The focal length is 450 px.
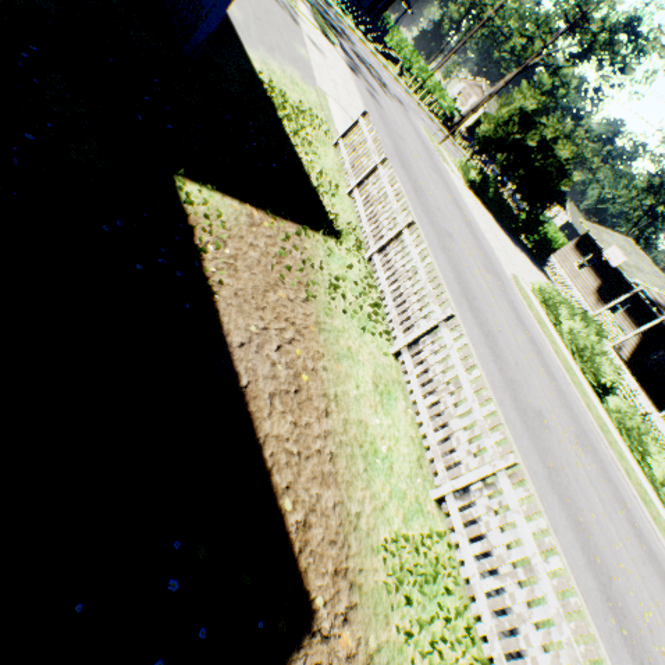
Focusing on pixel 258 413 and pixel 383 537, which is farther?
pixel 383 537

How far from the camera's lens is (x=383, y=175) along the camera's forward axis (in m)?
10.1

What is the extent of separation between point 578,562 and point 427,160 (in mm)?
21243

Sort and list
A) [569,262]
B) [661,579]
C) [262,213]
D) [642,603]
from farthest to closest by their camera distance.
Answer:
1. [569,262]
2. [661,579]
3. [642,603]
4. [262,213]

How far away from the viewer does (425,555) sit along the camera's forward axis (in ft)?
17.7

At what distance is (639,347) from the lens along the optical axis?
31.5m

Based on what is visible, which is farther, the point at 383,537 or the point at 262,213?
the point at 262,213

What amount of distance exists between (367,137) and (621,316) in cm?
3032

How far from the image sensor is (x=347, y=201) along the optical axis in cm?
1067

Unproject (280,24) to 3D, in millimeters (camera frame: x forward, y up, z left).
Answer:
(16690, 11877, 2012)

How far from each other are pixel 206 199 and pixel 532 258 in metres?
35.6

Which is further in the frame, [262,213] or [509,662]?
[262,213]

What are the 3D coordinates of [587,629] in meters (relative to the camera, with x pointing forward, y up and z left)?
(4.51, -2.94, -2.53)

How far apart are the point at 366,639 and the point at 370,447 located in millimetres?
2128

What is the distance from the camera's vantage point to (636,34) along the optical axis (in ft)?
119

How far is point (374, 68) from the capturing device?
104 feet

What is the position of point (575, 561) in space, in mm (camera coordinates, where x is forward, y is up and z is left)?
(8525, -4295, -4575)

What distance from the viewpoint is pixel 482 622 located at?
5240 mm

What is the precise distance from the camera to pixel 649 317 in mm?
31727

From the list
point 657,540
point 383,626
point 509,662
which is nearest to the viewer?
point 383,626

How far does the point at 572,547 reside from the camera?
8792 mm

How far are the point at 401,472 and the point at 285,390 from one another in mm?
2040

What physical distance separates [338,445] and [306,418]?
1.76ft
